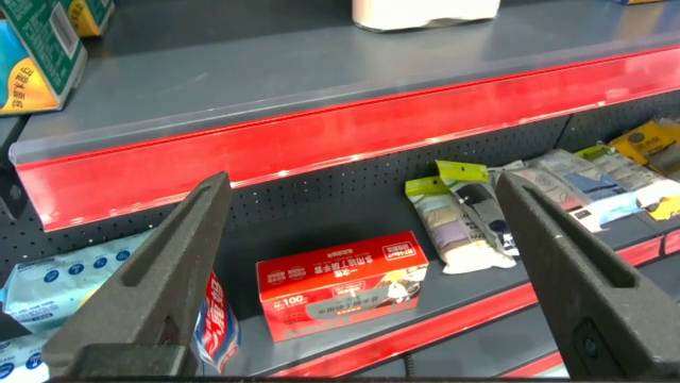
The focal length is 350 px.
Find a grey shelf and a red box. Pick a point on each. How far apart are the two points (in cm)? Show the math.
Grey shelf: at (318, 117), depth ≈ 22.8 cm
Red box: at (340, 282), depth ≈ 47.4 cm
Gap in the image plane ≈ 16.8 cm
Depth gap = 47.4 - 22.8 = 24.6 cm
Distance = √(gap in the image plane² + depth gap²) = √(16.8² + 24.6²) = 29.8 cm
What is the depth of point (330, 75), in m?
0.260
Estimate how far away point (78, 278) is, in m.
0.518
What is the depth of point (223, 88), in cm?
24.7
